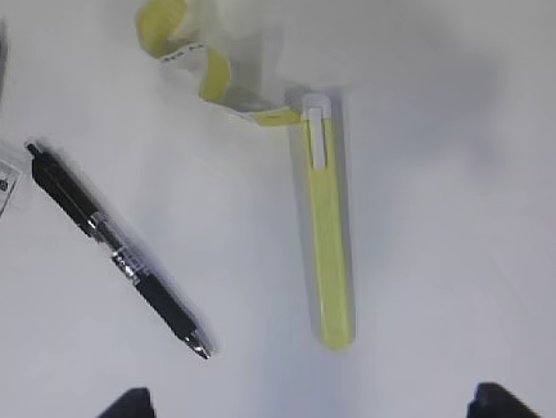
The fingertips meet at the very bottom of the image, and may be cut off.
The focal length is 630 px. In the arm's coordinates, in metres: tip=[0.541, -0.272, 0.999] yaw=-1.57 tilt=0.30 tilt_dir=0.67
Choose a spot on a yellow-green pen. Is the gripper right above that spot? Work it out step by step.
Yellow-green pen: pixel (317, 112)
Where the gripper would land: (374, 243)
Offset right in the image: about -0.029 m
Offset up in the image: about 0.064 m
Image right, in the arm's axes = (cos(yaw), sin(yaw)) = (cos(-1.57), sin(-1.57)) = (0.001, -1.000)
Image up, in the arm's axes = (-sin(yaw), cos(yaw)) = (1.000, 0.001)
Move = offset right * image right + offset up * image up = -0.029 * (0.001, -1.000) + 0.064 * (1.000, 0.001) = (0.064, 0.029) m
Target = tip + move = (0.541, -0.272) + (0.064, 0.029) = (0.605, -0.243) m
Length of the move = sqrt(0.064^2 + 0.029^2) = 0.070 m
Lined up (within 0.02 m)? 0.070 >= 0.02, so no
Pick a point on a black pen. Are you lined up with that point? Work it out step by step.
Black pen: pixel (49, 174)
Where the gripper would land: (374, 243)
Offset right in the image: about -0.172 m
Offset up in the image: about 0.032 m
Image right, in the arm's axes = (cos(yaw), sin(yaw)) = (cos(-1.57), sin(-1.57)) = (0.001, -1.000)
Image up, in the arm's axes = (-sin(yaw), cos(yaw)) = (1.000, 0.001)
Move = offset right * image right + offset up * image up = -0.172 * (0.001, -1.000) + 0.032 * (1.000, 0.001) = (0.032, 0.172) m
Target = tip + move = (0.541, -0.272) + (0.032, 0.172) = (0.573, -0.100) m
Length of the move = sqrt(0.032^2 + 0.172^2) = 0.175 m
Lined up (within 0.02 m)? 0.175 >= 0.02, so no
